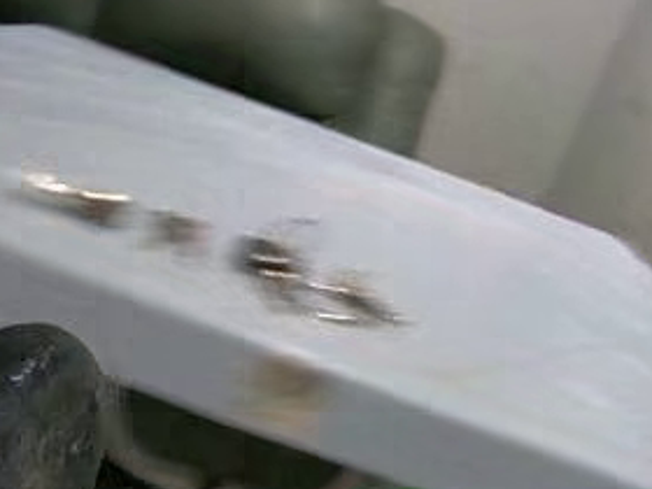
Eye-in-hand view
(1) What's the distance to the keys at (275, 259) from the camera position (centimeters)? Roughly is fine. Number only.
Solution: 52
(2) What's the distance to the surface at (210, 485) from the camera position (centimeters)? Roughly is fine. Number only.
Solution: 89
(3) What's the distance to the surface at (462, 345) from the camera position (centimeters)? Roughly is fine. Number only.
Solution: 52
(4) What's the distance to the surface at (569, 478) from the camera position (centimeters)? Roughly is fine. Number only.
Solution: 42
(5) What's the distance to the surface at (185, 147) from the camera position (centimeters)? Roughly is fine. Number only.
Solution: 77
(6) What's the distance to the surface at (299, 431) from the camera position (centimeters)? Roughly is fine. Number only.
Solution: 42
